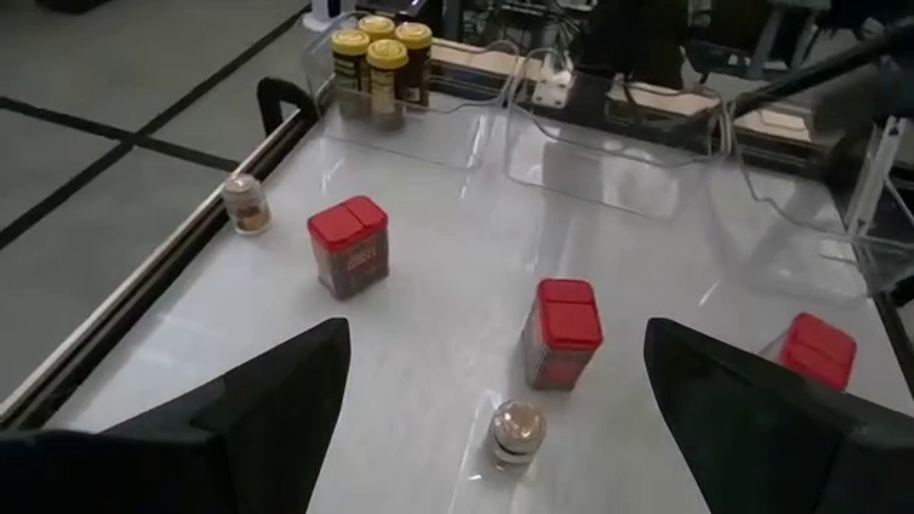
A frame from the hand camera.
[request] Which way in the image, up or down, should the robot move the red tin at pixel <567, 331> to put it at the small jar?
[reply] down
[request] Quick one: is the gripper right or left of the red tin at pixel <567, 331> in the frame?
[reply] left
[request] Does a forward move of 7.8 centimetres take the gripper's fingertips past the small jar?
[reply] no
